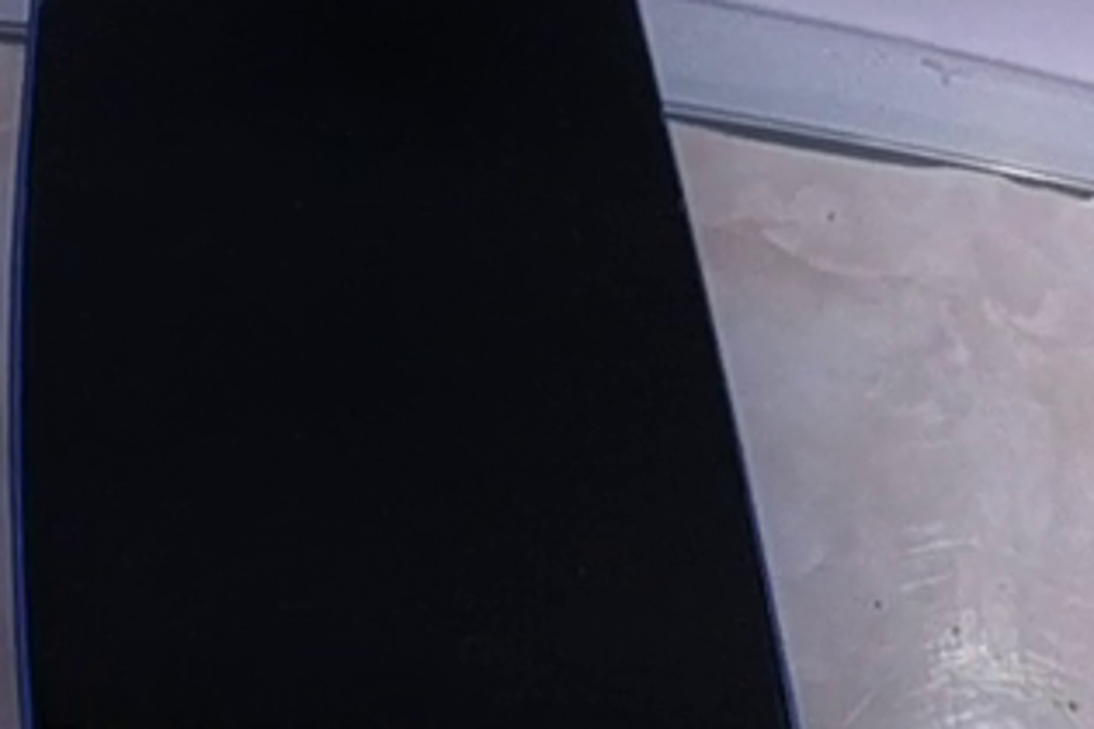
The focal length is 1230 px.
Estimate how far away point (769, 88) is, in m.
0.166
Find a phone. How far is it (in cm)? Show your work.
Pixel: (408, 529)
Edge pixels: (17, 571), (755, 514)
Size in the image = sqrt((755 - 17)^2 + (571 - 514)^2) = 740 px
Physical size ≈ 7.1 cm
Depth = focal length * physical size / size in the image = 1230 * 7.1 / 740 = 11.8 cm
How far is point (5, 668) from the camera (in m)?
0.106
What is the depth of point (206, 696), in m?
0.101
